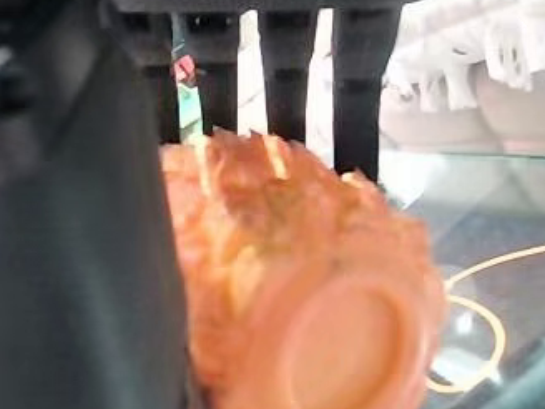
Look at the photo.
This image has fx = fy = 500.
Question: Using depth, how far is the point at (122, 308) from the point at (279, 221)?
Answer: Around 3.9 cm.

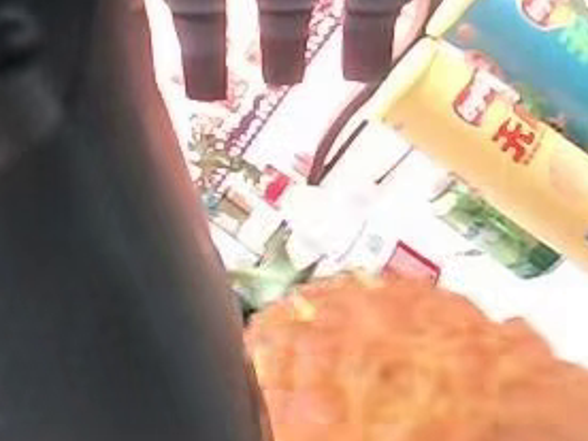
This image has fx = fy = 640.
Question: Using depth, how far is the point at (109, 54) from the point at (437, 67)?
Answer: Around 36.9 cm.

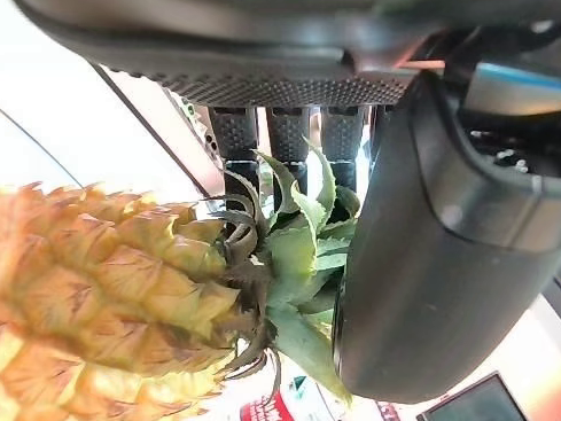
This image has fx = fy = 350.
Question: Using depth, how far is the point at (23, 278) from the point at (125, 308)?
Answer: Around 2.9 cm.

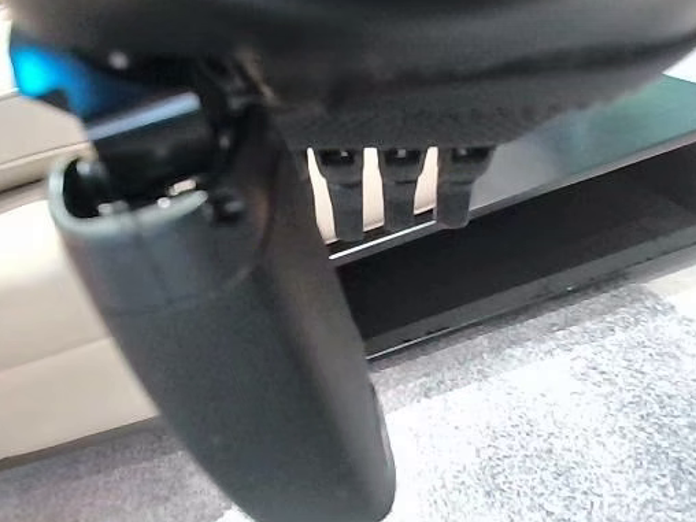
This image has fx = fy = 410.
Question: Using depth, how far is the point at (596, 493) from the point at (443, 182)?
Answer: Around 42.8 cm.

